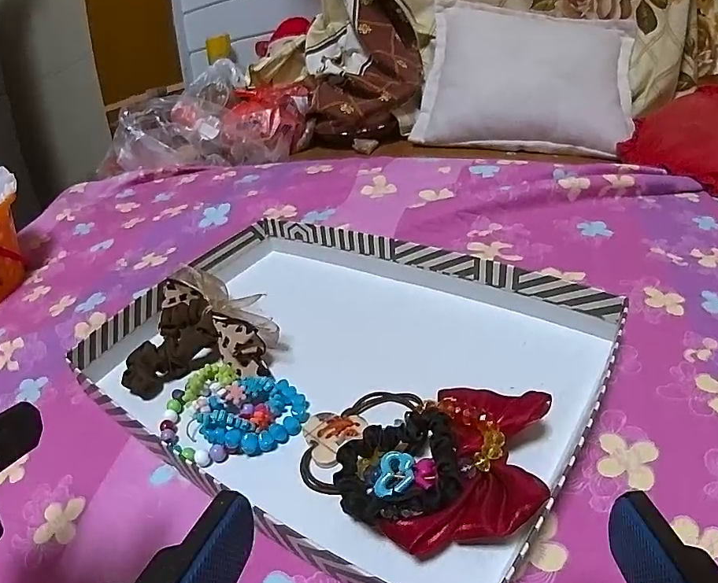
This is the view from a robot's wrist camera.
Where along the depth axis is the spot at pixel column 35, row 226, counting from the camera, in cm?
67.8 cm
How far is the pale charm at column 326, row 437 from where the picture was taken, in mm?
253 mm
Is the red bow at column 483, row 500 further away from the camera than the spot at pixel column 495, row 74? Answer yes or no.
no
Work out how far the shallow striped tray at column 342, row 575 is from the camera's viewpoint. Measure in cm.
17.2 cm
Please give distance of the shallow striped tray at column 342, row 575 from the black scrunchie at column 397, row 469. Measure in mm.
59 mm
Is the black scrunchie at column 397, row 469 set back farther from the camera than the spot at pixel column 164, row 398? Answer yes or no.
no
